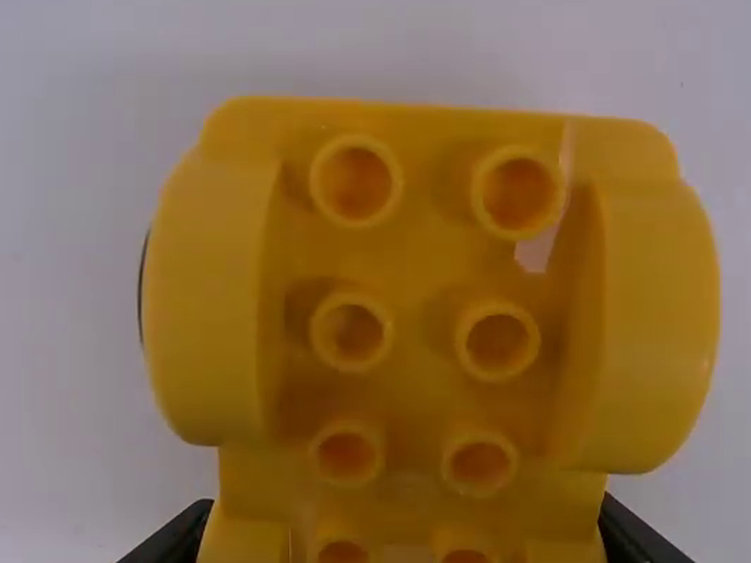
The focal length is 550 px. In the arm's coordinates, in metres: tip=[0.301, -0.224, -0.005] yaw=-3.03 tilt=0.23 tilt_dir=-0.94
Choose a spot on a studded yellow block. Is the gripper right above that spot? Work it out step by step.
Studded yellow block: pixel (419, 336)
Going straight down, the gripper lands at: (398, 527)
Error right in the image ≈ 0.005 m
Error up in the image ≈ 0.039 m
Image right, in the arm's axes = (cos(yaw), sin(yaw)) = (cos(-3.03), sin(-3.03)) = (-0.994, -0.111)
Image up, in the arm's axes = (-sin(yaw), cos(yaw)) = (0.111, -0.994)
Move = error right × image right + error up × image up = 0.005 × (-0.994, -0.111) + 0.039 × (0.111, -0.994) = (-0.001, -0.039) m
New position = tip + move = (0.301, -0.224) + (-0.001, -0.039) = (0.300, -0.263) m
Length of the move = √((-0.001)² + (-0.039)²) = 0.039 m
Lined up (within 0.02 m)? 0.039 ≥ 0.02, so no
